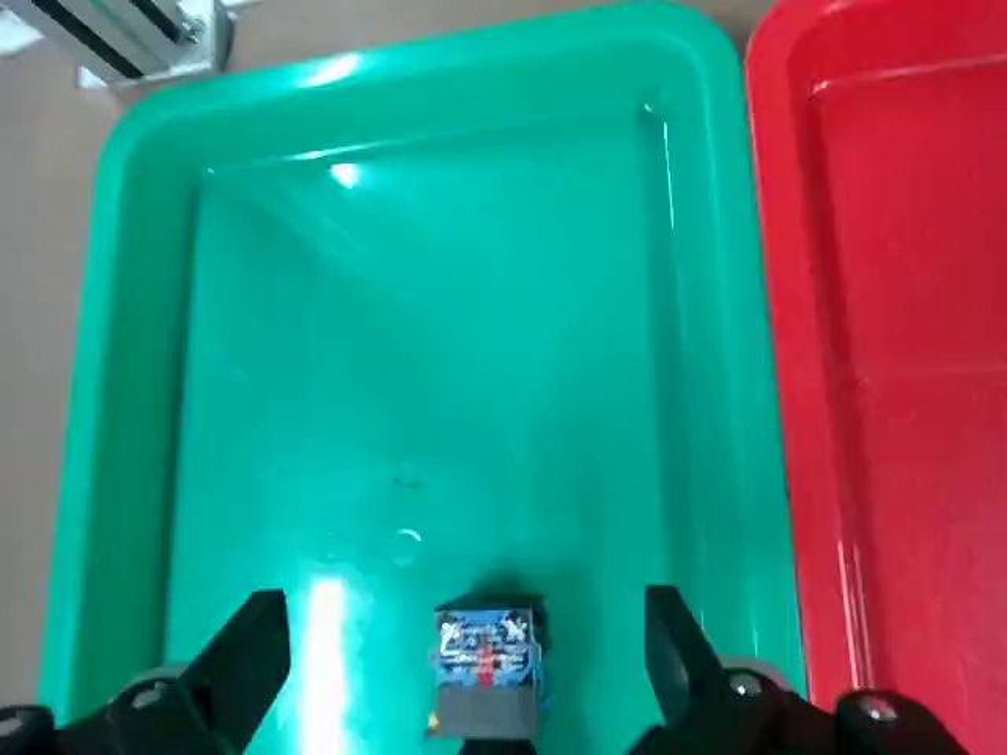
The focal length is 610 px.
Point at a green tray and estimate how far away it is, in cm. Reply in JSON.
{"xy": [189, 408], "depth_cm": 26.2}
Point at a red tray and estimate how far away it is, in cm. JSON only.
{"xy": [897, 315], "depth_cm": 20.9}
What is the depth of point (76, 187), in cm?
29.9
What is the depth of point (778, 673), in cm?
17.4
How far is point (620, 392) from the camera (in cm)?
22.4
